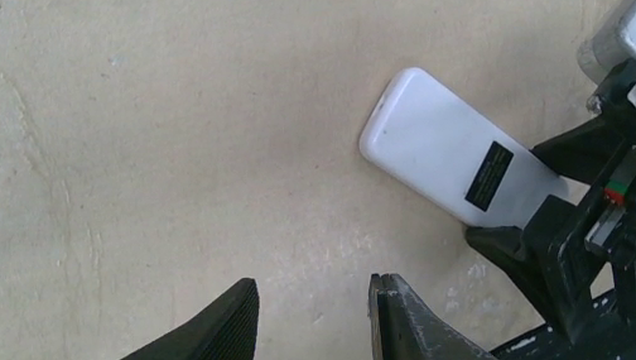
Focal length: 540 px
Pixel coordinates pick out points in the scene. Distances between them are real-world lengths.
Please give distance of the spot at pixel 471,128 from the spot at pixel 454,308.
4.2 inches

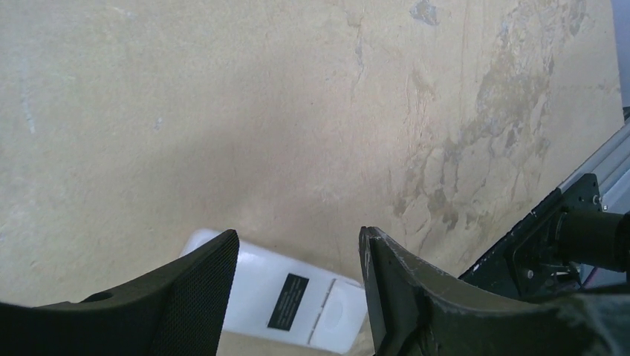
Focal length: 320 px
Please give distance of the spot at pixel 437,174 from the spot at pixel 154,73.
9.3 inches

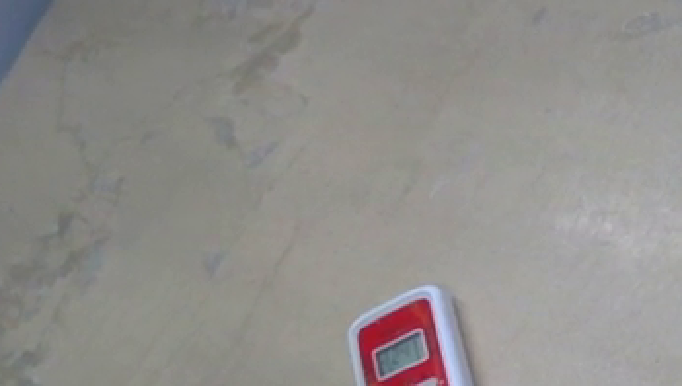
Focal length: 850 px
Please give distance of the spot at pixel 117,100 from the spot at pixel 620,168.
15.7 inches

